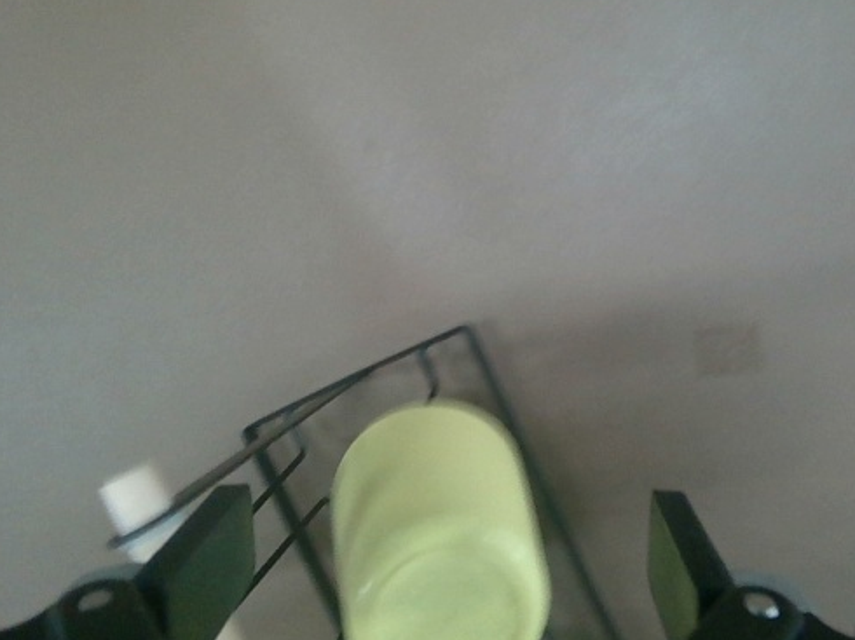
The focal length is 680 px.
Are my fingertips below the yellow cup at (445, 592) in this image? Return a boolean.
false
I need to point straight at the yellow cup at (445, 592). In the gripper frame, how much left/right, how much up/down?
0.4 cm left / 3.3 cm down
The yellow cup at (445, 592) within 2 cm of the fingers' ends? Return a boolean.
false
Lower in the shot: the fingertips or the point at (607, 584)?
the point at (607, 584)
